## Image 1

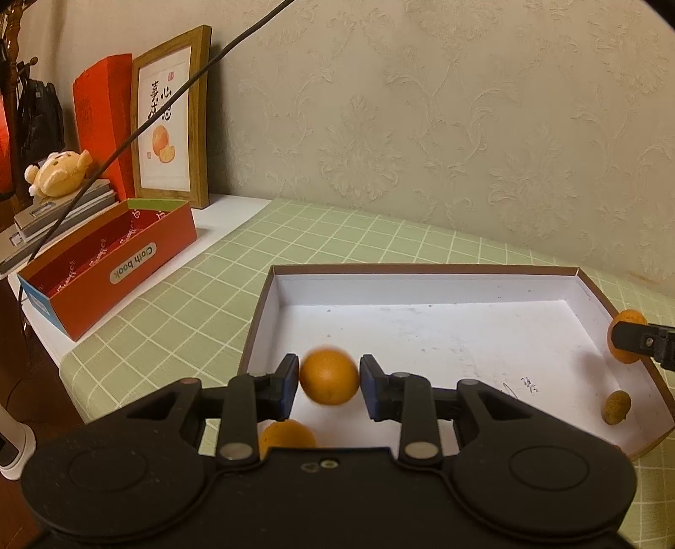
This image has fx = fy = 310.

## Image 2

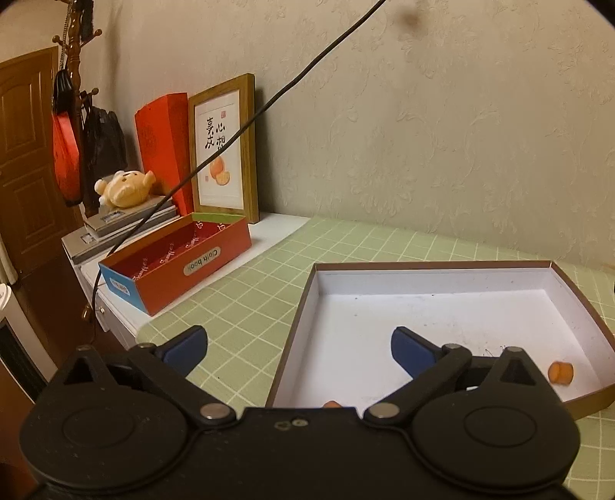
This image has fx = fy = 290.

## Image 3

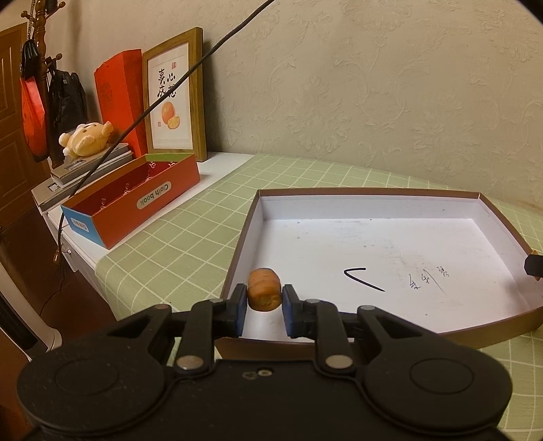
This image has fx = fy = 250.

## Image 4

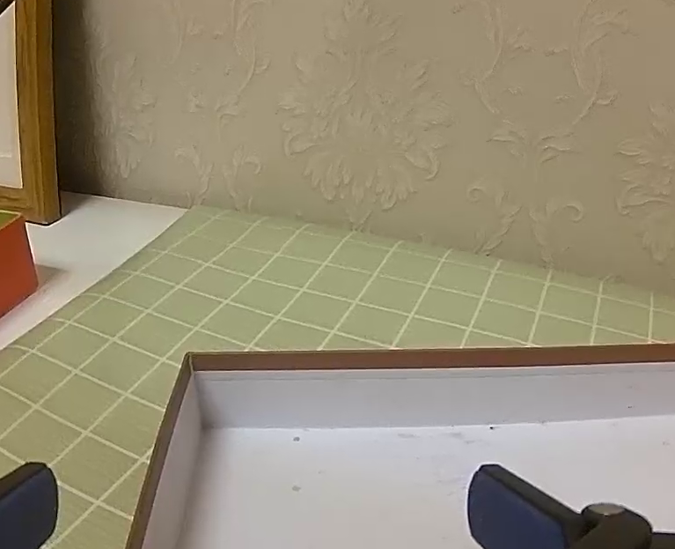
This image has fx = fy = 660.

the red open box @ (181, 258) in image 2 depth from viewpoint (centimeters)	39
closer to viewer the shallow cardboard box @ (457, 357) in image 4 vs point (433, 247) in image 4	shallow cardboard box @ (457, 357) in image 4
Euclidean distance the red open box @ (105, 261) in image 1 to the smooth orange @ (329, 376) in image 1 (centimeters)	29
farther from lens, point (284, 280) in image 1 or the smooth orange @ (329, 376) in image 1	point (284, 280) in image 1
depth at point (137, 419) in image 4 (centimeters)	32
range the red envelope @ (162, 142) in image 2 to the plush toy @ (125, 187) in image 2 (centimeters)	17
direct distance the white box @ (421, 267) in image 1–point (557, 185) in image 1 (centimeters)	27
